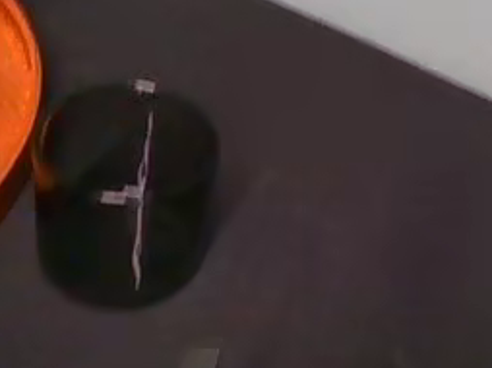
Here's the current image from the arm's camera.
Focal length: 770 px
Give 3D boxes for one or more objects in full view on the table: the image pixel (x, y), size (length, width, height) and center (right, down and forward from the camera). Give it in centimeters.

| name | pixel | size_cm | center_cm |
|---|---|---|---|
| black cup | [124, 175] | [6.5, 6.3, 5.7] | [-4.5, 0.5, 29.9] |

